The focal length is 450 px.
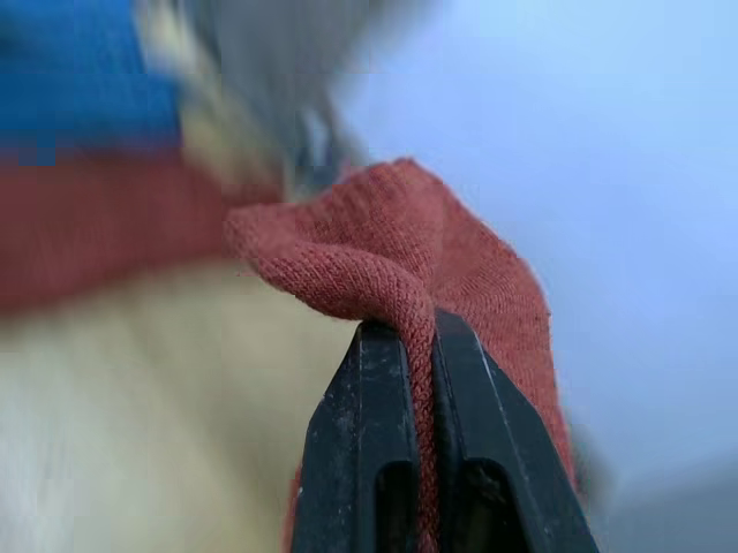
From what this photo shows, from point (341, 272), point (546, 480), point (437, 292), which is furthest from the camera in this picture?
point (437, 292)

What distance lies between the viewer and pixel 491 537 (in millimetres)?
59

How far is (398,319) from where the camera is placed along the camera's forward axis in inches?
2.95

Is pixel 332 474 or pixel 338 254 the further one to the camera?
pixel 338 254

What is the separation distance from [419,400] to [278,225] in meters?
0.059

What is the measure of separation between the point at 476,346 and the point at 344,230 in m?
0.046

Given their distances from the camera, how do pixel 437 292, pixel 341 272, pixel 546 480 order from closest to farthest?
pixel 546 480, pixel 341 272, pixel 437 292

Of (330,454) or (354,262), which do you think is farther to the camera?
(354,262)

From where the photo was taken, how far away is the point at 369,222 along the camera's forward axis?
0.103 meters

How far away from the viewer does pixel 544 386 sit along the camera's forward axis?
117 millimetres

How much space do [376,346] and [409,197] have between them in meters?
0.048

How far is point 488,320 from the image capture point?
4.71 inches

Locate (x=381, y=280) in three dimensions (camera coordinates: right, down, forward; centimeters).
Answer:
(0.2, 0.1, 7.8)

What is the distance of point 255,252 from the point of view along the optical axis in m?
0.091

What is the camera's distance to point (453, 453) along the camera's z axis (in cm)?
6.0

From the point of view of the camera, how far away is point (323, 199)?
0.114 meters

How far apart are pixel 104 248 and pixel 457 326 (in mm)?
188

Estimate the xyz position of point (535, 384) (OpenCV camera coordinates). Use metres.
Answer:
(0.042, 0.028, 0.115)

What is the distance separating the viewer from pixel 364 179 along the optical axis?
11.1cm

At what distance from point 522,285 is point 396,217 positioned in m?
0.050

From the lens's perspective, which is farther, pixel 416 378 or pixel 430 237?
pixel 430 237

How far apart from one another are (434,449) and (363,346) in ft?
0.061

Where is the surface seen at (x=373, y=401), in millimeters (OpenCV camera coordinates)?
(0, 18, 63)
